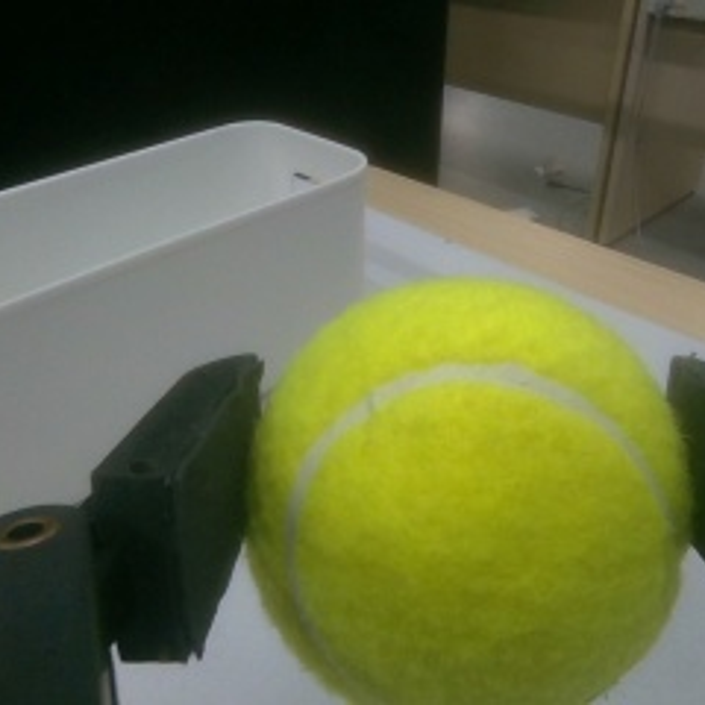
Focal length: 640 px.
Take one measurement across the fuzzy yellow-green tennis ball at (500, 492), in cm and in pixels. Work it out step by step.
True size: about 5.6 cm
Edge pixels: (251, 492), (688, 492)
Size in the image = 688 - 251 = 437 px
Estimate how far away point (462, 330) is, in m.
0.08
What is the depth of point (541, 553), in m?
0.07
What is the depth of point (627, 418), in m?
0.08
